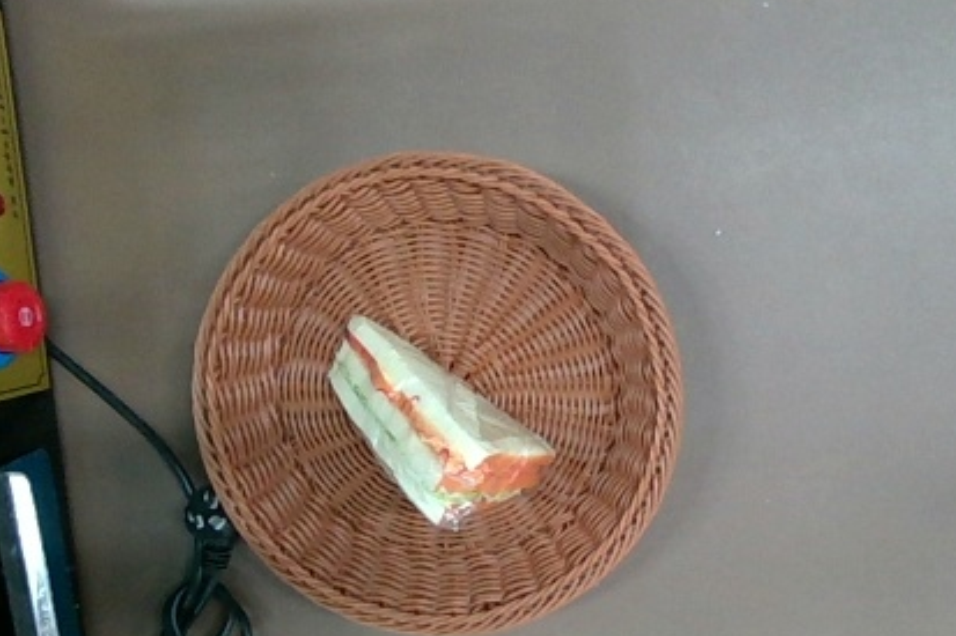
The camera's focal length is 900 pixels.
1. the round reddish-brown wicker basket @ 285,507, width
Answer in m. Return JSON.
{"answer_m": 0.290}
2. Where along the depth axis is the sandwich @ 436,424, counting from the camera, in m? Return JSON.
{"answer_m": 0.483}
